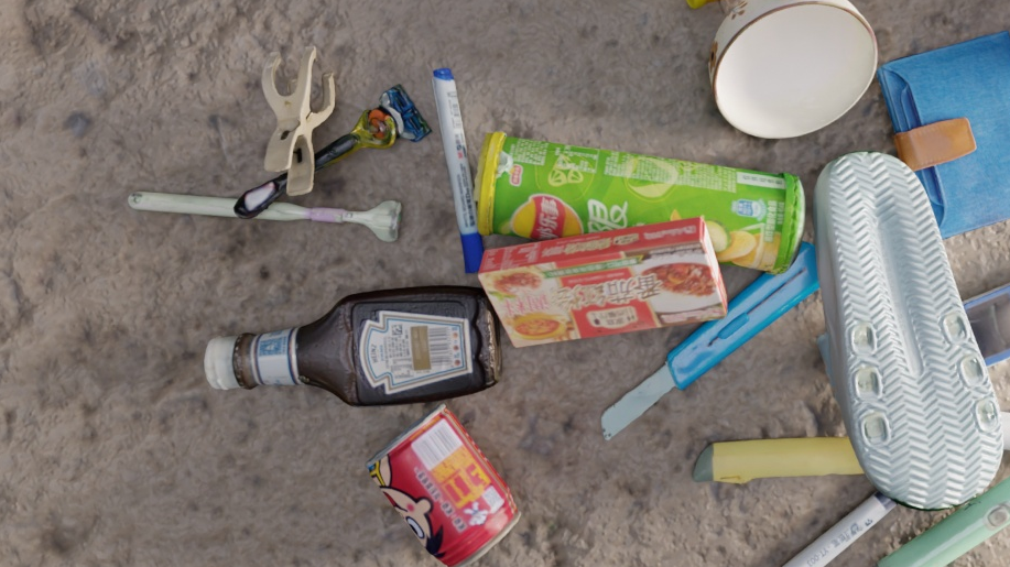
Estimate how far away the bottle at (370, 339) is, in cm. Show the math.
Edge pixels: (203, 360), (500, 339)
Physical size across the view: about 20.4 cm
Size in the image = sqrt((500 - 203)^2 + (360 - 339)^2) = 298 px
Focal length: about 1010 px
Distance = focal length * physical size / size in the image = 1010 * 20.4 / 298 = 69.1 cm
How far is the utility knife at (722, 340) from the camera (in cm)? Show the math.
Edge pixels: (601, 428), (816, 261)
Physical size across the view: about 19.2 cm
Size in the image = sqrt((816 - 601)^2 + (428 - 261)^2) = 272 px
Distance = focal length * physical size / size in the image = 1010 * 19.2 / 272 = 71.3 cm
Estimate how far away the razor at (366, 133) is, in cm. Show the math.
Edge pixels: (242, 218), (414, 103)
Physical size across the view: about 14.3 cm
Size in the image = sqrt((414 - 242)^2 + (218 - 103)^2) = 207 px
Distance = focal length * physical size / size in the image = 1010 * 14.3 / 207 = 69.8 cm
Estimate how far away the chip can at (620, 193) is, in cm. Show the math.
Edge pixels: (476, 181), (804, 225)
Physical size across the view: about 22.6 cm
Size in the image = sqrt((804 - 476)^2 + (225 - 181)^2) = 331 px
Distance = focal length * physical size / size in the image = 1010 * 22.6 / 331 = 69.0 cm
